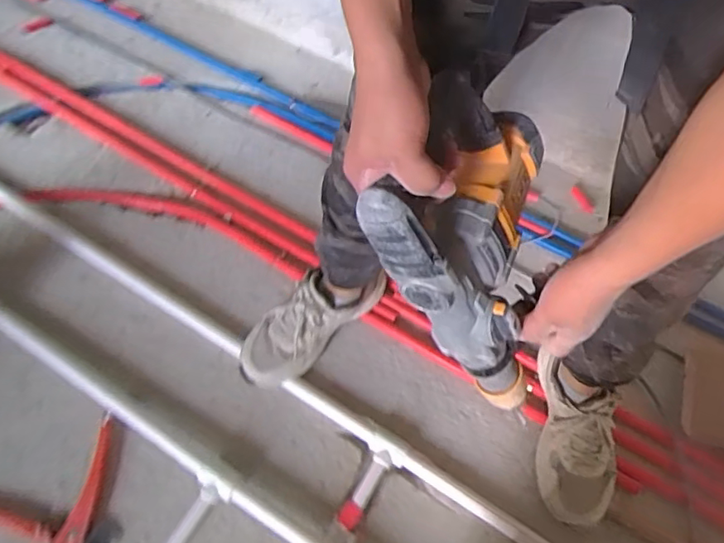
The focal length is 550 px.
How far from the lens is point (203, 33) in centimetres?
148.2

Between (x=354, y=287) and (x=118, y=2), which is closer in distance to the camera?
(x=354, y=287)

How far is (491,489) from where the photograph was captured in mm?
899

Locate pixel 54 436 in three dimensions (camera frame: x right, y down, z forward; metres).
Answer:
(-0.464, 0.246, 0.888)

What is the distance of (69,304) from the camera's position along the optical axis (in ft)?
3.229

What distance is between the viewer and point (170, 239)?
1.105 metres

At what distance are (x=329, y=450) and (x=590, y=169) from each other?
0.840 metres

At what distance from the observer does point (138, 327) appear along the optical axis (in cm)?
99.9

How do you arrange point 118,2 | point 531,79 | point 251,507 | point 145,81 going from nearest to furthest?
point 251,507
point 531,79
point 145,81
point 118,2

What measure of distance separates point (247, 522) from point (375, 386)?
0.280 m

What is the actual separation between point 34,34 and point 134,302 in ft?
2.834

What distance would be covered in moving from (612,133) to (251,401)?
0.969 metres

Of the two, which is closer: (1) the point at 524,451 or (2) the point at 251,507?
(2) the point at 251,507

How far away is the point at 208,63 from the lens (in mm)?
1418

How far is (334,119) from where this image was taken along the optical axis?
1.289 metres

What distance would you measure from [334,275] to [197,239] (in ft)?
1.245

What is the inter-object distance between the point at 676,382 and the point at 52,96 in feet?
4.616

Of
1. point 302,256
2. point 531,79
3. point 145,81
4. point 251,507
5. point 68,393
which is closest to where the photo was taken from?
point 251,507

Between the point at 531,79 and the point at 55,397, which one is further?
the point at 531,79

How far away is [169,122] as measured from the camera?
1.271 metres

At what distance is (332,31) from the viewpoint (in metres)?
1.355

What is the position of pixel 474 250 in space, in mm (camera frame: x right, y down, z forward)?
(100, -20, 486)

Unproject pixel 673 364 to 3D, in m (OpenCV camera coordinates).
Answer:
(0.549, 0.162, 0.970)
